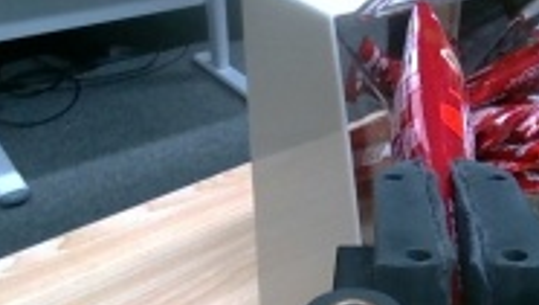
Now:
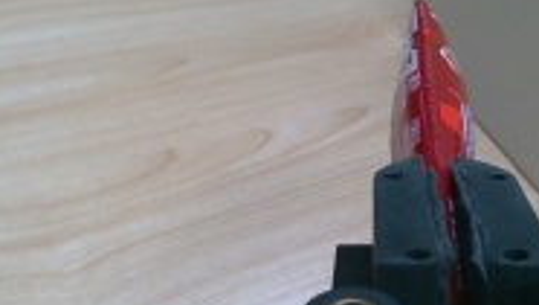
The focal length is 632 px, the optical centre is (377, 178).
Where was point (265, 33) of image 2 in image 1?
out of view
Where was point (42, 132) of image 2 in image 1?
out of view
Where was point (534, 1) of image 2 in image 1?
out of view
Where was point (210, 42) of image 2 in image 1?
out of view
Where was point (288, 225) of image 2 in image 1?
out of view
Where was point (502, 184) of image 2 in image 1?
on the gripper
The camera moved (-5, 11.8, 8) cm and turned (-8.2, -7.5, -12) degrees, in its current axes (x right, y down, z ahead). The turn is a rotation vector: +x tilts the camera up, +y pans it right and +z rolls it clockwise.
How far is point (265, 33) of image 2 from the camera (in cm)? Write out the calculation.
Match in image 1: out of view, so can't triangulate
Estimated depth ≈ 33.7 cm
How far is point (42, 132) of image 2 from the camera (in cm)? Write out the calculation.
Match in image 1: out of view, so can't triangulate
Estimated depth ≈ 26.1 cm
